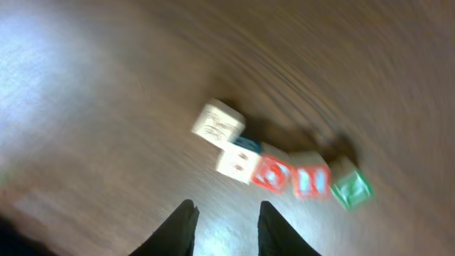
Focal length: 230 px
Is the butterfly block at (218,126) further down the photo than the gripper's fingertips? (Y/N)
N
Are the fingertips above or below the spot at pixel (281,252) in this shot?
above
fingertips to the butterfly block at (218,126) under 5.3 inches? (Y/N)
Y
